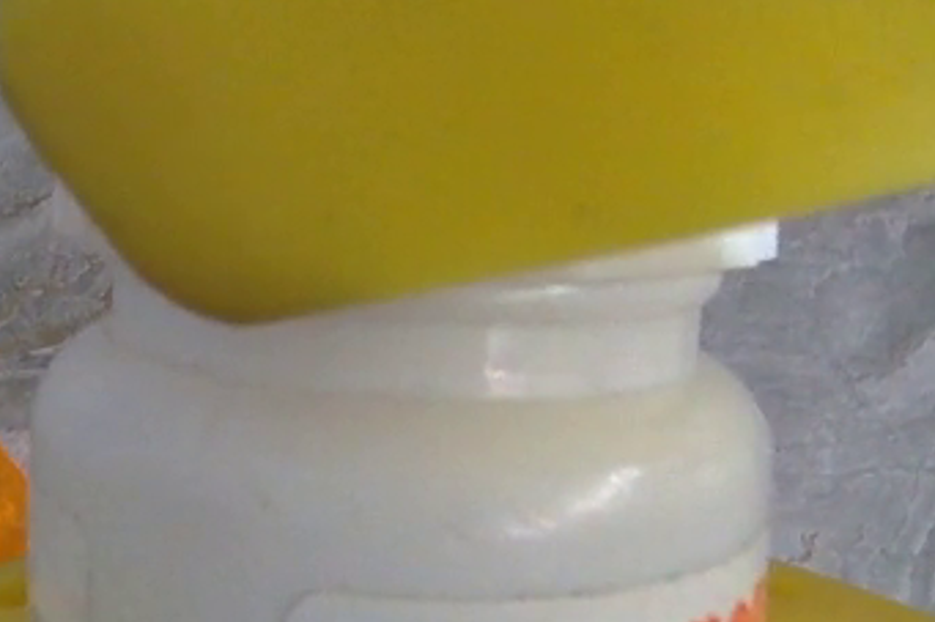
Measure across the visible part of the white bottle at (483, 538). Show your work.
Actual size ≈ 4.1 cm
Edge pixels: (31, 538), (769, 538)
Size in pixels = 769 - 31 = 738 px
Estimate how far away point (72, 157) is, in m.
0.04
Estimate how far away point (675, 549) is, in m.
0.05
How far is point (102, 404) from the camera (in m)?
0.06
